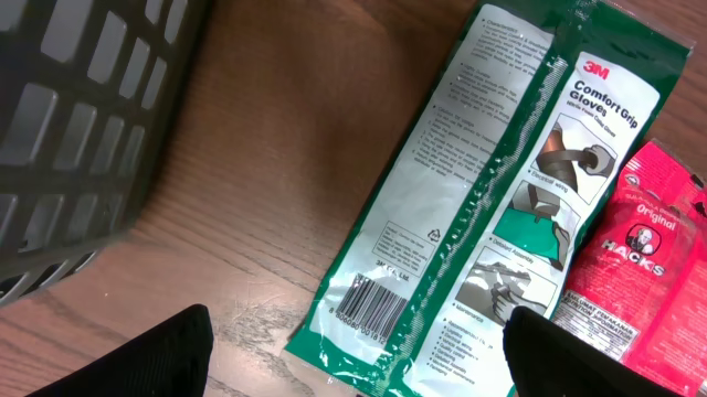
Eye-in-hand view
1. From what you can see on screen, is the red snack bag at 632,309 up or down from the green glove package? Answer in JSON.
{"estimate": "down"}
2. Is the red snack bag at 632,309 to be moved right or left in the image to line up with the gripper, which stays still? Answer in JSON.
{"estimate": "left"}
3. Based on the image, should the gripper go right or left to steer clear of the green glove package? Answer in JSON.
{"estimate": "left"}
